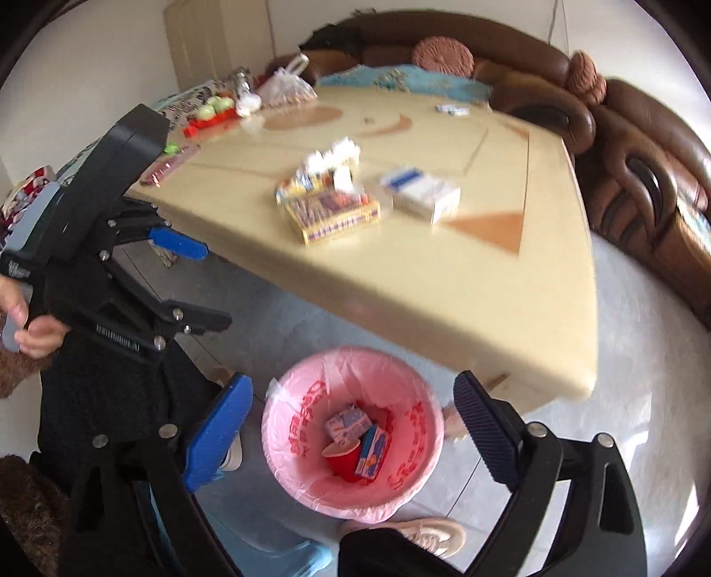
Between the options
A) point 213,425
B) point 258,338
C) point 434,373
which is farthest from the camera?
point 258,338

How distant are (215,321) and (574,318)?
31.4 cm

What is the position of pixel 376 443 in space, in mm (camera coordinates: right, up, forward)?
(50, -290, 497)

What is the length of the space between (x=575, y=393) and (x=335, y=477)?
18.97 inches

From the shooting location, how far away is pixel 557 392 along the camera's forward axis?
184 mm

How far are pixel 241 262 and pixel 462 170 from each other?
1.138 feet

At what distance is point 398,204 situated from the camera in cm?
30.2

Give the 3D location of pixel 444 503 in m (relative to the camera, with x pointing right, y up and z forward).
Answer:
(0.207, -0.458, 0.463)

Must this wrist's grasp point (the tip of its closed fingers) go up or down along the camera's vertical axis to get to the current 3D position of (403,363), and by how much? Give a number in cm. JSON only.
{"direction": "down", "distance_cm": 5.8}

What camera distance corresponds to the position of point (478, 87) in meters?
0.964

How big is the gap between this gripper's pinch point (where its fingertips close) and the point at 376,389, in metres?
0.371

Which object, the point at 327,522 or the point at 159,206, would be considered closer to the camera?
the point at 159,206

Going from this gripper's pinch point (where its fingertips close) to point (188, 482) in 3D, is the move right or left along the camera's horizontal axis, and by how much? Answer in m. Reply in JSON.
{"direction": "left", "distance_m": 0.048}

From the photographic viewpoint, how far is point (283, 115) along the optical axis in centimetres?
58.4

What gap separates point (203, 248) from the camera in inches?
8.56

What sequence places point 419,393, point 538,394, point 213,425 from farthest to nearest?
point 419,393 > point 538,394 > point 213,425

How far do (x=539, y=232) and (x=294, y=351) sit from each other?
63.2 cm

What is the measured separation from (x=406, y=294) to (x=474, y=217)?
0.146 metres

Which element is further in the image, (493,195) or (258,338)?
(258,338)

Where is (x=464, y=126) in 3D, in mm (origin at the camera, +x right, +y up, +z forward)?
(253, 390, 486)

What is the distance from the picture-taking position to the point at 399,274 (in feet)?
0.804

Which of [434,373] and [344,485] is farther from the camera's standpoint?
[434,373]

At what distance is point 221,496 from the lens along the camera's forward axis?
1.612 ft

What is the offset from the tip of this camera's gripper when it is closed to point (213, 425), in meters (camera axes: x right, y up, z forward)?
(-0.049, -0.007, -0.051)

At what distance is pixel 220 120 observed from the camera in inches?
25.26

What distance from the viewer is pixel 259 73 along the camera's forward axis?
6.534ft

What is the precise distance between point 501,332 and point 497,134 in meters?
0.524
